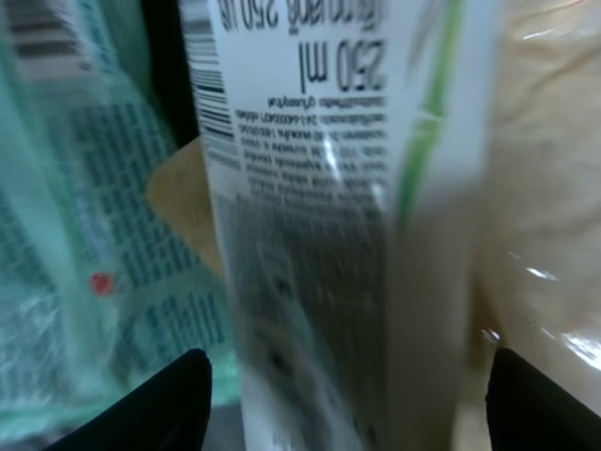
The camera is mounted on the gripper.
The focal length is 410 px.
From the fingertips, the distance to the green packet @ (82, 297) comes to 6 centimeters.
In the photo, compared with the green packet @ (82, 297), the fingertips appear lower.
